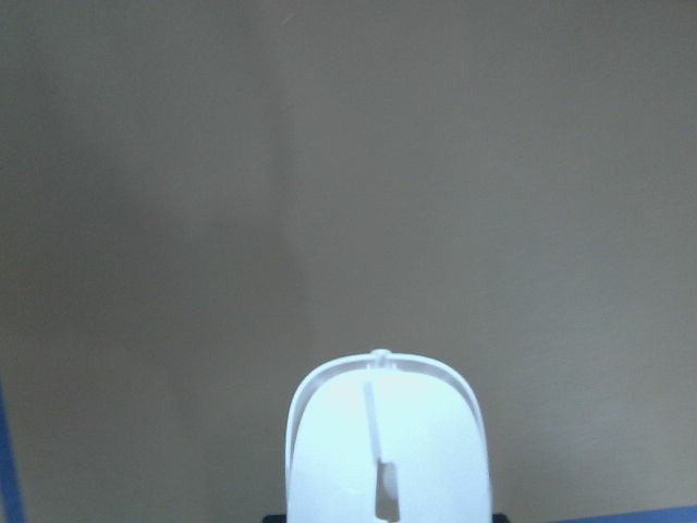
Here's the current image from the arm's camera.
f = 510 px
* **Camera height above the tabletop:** 228 millimeters.
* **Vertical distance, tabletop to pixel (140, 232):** 0 millimeters.
